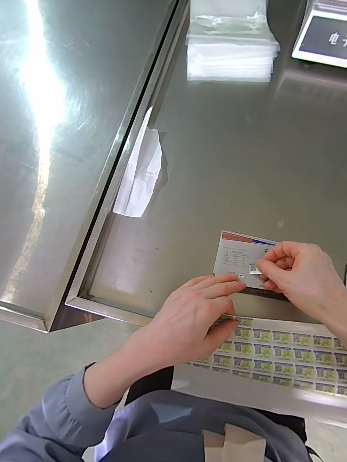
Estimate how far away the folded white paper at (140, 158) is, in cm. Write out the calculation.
Edge pixels: (152, 106), (117, 213)
Physical span ≈ 21.2 cm
Span in the image = √((152 - 117)² + (213 - 106)²) = 113 px
Focal length ≈ 220 px
Distance from the camera = focal length × physical span / span in the image = 220 × 21.2 / 113 = 41.3 cm
